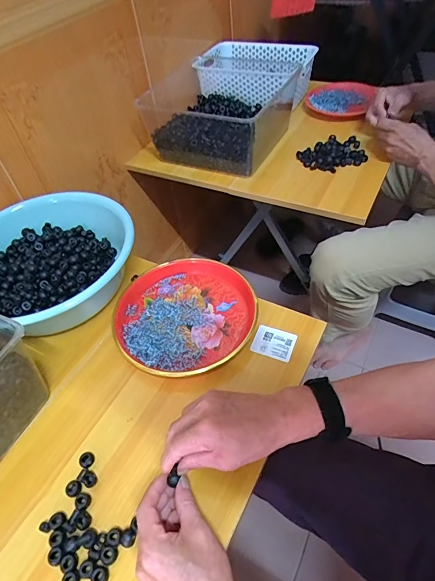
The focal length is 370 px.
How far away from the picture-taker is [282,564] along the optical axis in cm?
76.4

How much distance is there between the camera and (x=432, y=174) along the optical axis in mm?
700

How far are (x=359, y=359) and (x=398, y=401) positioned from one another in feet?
2.22

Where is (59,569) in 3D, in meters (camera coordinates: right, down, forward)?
(-0.164, 0.288, 0.388)

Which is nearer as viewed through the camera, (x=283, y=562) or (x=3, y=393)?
(x=3, y=393)

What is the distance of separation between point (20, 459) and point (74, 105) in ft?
1.97

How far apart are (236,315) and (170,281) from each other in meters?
0.13

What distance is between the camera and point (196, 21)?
2.801 feet

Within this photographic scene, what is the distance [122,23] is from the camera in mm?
694

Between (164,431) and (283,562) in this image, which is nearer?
(164,431)

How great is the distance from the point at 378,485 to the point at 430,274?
0.44 metres

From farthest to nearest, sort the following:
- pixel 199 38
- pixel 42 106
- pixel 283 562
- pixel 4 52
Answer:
pixel 199 38 > pixel 283 562 > pixel 42 106 > pixel 4 52

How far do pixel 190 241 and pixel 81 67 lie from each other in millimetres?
676

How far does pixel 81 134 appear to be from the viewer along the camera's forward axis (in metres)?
0.74

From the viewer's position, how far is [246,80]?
858 mm

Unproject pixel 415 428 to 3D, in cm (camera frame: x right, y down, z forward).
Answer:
(19.9, 13.8, 37.6)

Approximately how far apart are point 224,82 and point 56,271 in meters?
0.60

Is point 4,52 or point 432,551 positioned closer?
point 432,551

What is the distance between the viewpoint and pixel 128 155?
0.87 m

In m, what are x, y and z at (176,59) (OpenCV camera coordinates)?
(-0.091, -0.514, 0.836)

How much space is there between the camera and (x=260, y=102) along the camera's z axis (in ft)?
2.91

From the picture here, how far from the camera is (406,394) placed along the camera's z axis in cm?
37.4

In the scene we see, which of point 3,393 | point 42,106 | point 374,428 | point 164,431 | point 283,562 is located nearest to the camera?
point 374,428
